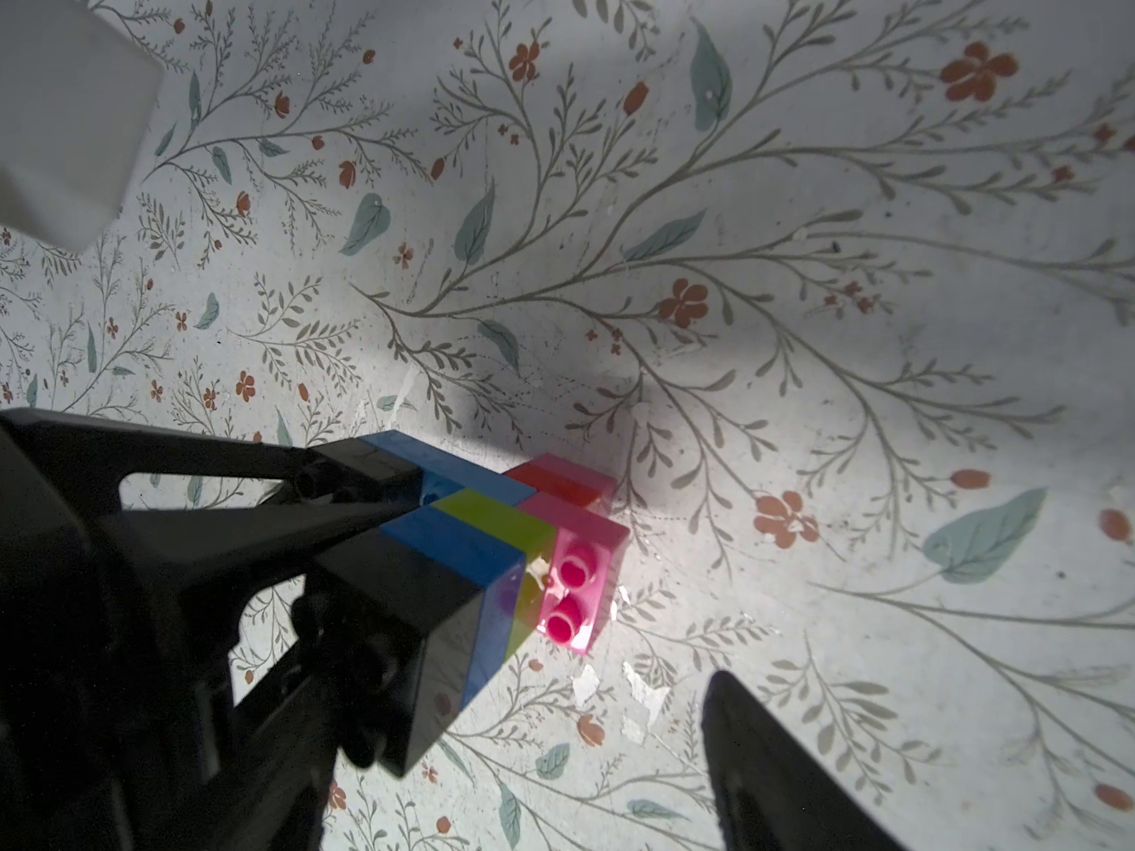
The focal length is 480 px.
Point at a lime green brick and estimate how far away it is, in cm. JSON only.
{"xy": [499, 520], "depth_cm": 13.0}
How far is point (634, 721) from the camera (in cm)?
19.4
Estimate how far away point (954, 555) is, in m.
0.14
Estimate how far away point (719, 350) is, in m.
0.17
